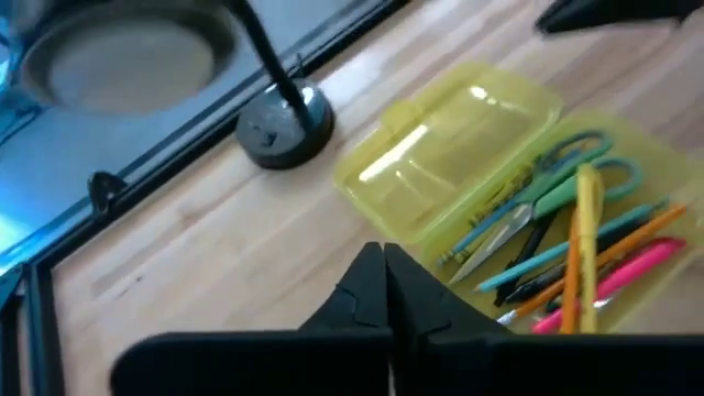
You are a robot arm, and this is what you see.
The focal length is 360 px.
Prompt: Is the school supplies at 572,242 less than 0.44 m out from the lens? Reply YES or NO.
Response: YES

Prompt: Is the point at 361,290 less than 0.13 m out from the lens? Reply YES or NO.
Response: YES

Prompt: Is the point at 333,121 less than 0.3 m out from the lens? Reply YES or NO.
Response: NO

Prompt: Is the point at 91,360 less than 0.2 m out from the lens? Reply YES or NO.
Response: NO

